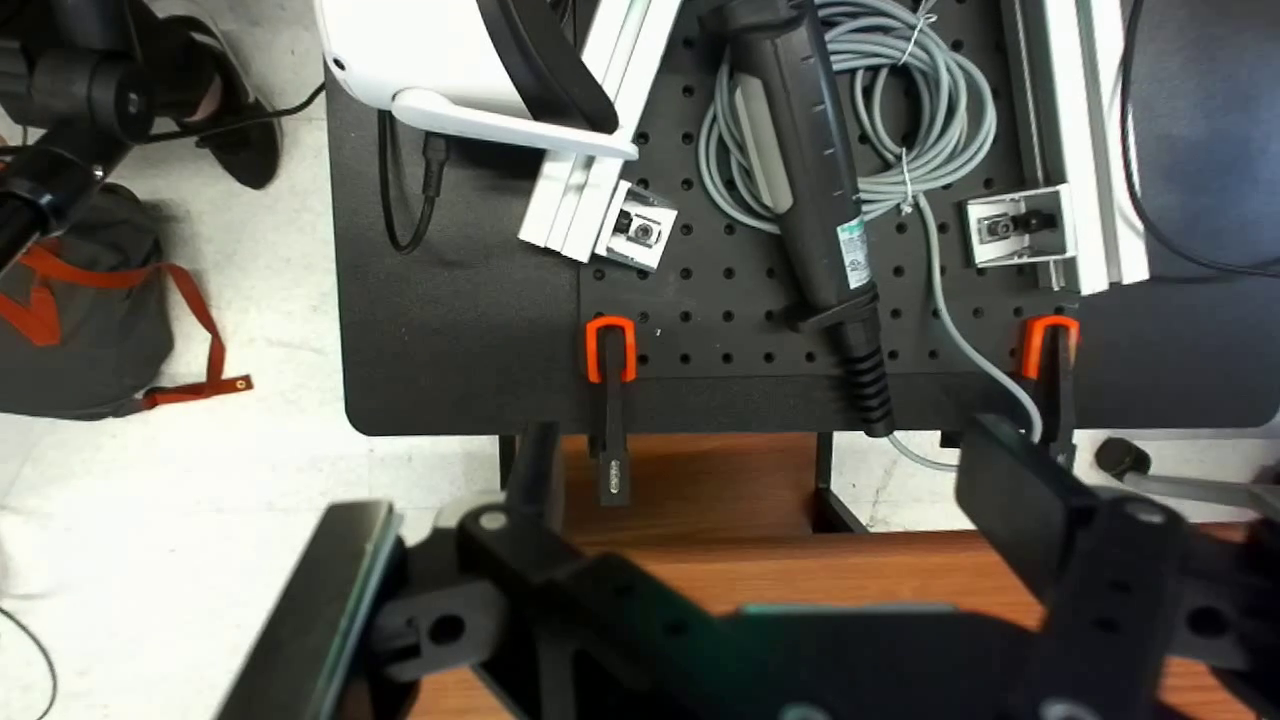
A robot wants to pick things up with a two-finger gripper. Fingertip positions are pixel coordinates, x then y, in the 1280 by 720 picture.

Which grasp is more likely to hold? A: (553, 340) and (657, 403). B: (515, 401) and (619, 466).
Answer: A

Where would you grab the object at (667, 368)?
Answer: [[592, 412], [634, 403]]

